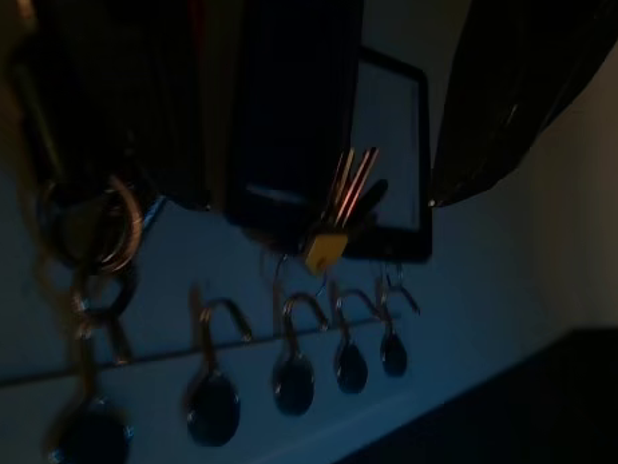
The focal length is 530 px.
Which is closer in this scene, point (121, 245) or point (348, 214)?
point (121, 245)

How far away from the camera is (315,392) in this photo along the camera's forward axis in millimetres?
201

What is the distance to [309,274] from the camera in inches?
8.29

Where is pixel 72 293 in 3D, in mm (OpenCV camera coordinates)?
(-58, 15, 125)

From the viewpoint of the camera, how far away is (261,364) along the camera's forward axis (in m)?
0.18

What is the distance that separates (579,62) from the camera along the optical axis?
7.4 cm

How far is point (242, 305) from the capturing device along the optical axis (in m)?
0.18

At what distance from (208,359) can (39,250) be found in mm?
61

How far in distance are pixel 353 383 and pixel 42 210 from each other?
0.15 meters

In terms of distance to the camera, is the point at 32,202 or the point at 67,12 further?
the point at 32,202

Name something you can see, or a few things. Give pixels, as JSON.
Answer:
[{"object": "key ring", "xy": [92, 234]}]

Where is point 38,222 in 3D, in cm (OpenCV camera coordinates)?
(-6.4, -0.2, 12.0)

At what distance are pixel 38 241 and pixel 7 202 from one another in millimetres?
11

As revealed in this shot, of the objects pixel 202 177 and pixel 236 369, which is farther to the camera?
pixel 236 369

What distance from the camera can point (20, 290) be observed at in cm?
11.6

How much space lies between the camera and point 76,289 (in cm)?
12.4

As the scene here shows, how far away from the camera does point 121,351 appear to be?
0.13 metres

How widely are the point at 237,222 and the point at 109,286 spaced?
46mm
